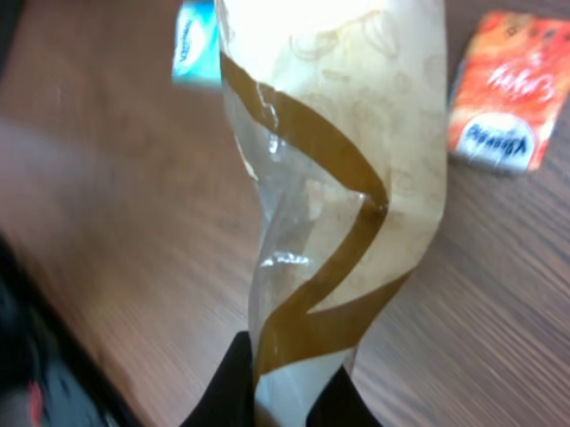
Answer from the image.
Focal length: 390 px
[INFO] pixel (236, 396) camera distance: 63mm
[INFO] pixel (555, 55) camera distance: 183mm
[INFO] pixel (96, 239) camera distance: 357mm
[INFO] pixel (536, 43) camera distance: 188mm
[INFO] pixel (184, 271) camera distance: 316mm
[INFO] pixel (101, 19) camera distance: 339mm
